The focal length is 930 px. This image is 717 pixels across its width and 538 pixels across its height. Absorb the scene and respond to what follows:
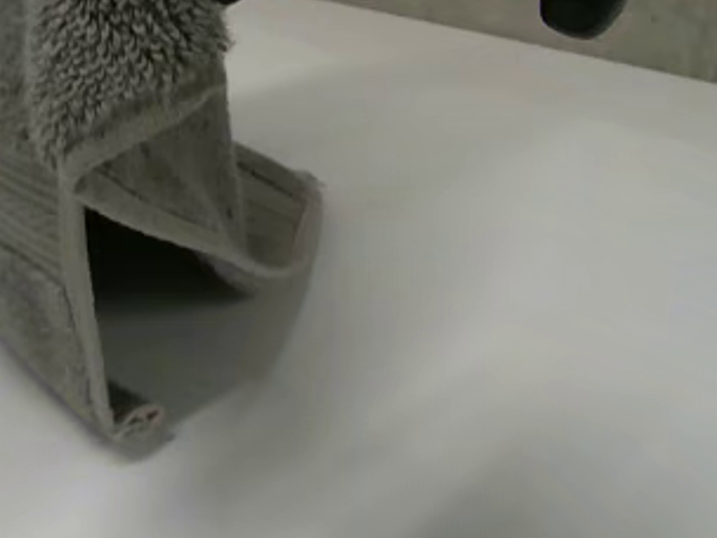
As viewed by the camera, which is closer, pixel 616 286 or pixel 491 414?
pixel 491 414

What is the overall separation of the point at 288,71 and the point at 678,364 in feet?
1.329

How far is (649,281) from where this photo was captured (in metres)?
0.419

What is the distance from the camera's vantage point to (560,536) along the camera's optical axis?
0.885 feet

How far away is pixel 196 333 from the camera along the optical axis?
1.121ft

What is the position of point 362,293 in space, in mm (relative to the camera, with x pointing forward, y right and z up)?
(383, 1, -10)

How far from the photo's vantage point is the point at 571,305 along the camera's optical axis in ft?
1.277

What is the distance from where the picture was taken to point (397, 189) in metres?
0.486

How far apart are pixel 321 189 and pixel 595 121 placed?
0.229 m

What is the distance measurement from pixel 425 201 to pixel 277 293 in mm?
126

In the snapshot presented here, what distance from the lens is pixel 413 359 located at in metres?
0.343

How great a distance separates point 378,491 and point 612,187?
0.956ft

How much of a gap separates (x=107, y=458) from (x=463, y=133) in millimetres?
364

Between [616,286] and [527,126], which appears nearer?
[616,286]

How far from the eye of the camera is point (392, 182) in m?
0.496

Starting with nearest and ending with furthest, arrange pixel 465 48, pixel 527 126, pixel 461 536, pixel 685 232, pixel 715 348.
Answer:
pixel 461 536 < pixel 715 348 < pixel 685 232 < pixel 527 126 < pixel 465 48

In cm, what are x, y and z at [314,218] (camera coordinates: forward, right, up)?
(43.2, -2.1, 2.4)

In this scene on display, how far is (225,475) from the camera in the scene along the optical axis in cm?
27.5

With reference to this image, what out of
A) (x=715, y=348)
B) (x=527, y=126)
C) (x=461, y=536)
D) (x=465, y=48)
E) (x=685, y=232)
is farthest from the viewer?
(x=465, y=48)

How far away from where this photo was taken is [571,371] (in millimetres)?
346

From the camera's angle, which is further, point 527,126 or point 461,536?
point 527,126

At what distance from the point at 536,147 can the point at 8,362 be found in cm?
35.5

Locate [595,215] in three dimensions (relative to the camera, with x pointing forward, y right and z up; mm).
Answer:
(479, 114, 26)
